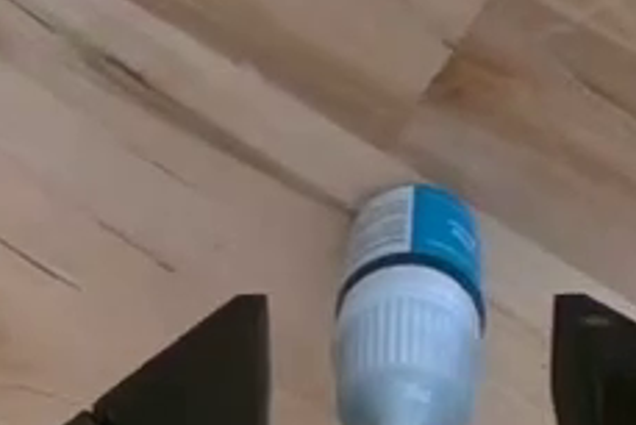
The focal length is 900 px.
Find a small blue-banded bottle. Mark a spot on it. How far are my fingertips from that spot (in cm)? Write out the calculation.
Where the fingertips would meet: pixel (420, 331), depth: about 10.9 cm
Small blue-banded bottle: pixel (404, 298), depth: about 10.2 cm
Forward = object depth - fingertip depth = 10.2 - 10.9 = -0.7 cm
Right of the fingertips: about -0.3 cm
Down from the fingertips: about -0.5 cm
Straight-line distance = sqrt(forward^2 + right^2 + down^2) = sqrt((-0.7)^2 + (-0.3)^2 + (-0.5)^2) = 0.9 cm
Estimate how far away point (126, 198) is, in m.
0.132
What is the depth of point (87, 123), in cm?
12.8
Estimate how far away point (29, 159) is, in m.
0.132
